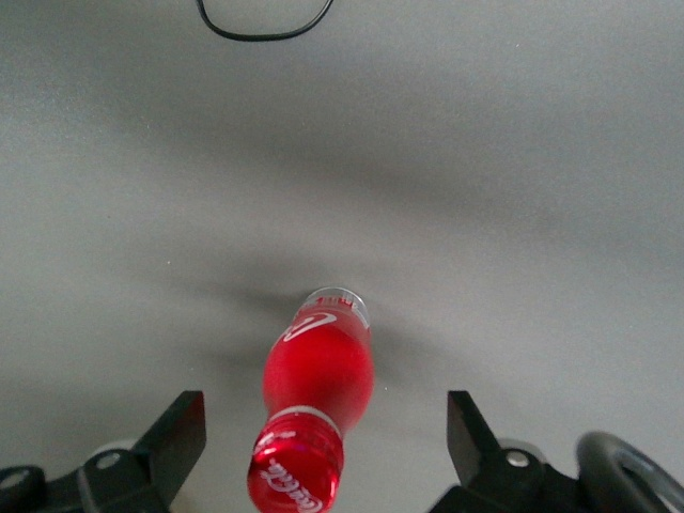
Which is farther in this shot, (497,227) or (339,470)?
(497,227)

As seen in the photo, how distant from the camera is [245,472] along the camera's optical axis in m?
0.305

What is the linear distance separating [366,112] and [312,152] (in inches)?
1.78

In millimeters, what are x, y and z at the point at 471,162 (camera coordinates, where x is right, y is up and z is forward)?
(86, 65, 282)

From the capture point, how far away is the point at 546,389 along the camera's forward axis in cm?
29.5

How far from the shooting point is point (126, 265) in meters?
0.293

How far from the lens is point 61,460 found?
307 millimetres

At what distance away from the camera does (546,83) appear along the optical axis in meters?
0.277

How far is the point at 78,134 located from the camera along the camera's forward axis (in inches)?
11.25

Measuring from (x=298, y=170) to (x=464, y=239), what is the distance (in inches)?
4.91

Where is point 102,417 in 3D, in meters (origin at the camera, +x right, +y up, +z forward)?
(-0.182, -0.120, 0.304)

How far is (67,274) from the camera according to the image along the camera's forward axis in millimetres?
295

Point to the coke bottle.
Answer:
[319,412]

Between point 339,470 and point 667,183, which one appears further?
point 667,183

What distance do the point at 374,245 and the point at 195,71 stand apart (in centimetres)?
17.2

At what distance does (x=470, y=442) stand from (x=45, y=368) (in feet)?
1.059

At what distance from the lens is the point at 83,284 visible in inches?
11.62
